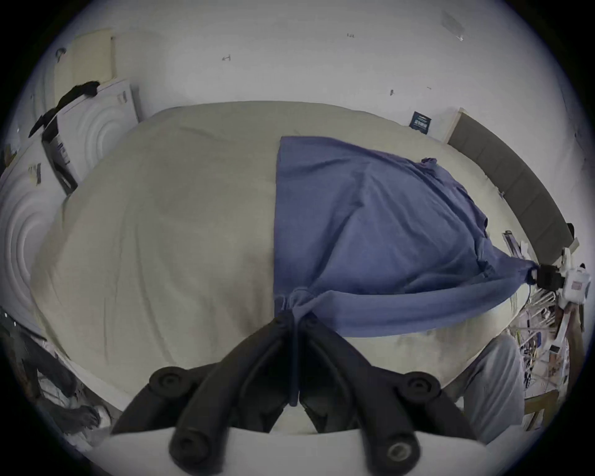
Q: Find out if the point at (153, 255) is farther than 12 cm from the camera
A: Yes
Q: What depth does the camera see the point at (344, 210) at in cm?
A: 26.3 cm
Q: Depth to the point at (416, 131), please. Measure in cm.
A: 82.3 cm
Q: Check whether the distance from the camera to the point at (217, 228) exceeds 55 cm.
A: No
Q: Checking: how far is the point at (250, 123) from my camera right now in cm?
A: 47.5 cm
